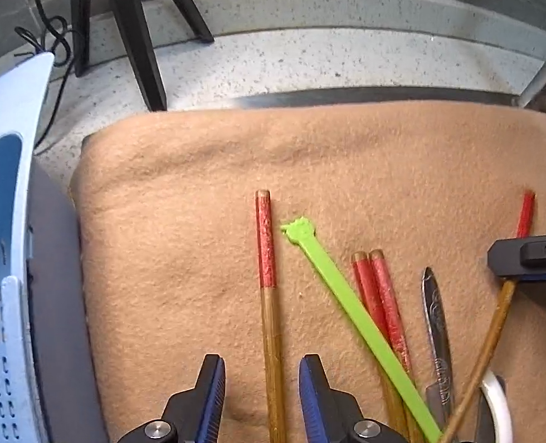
> what depth is the tan cloth at x=380, y=156 at
~18 centimetres.
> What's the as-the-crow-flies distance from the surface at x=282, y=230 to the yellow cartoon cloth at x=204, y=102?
Not in frame.
> Depth to the metal utensil handle at x=435, y=318, please.
~14 centimetres.
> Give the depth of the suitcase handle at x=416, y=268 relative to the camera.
Not in this picture.
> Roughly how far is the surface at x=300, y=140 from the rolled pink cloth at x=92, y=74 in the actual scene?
Not in this picture.
> Is the separation between the surface at x=370, y=111 and the camera under 11 centimetres?
No.
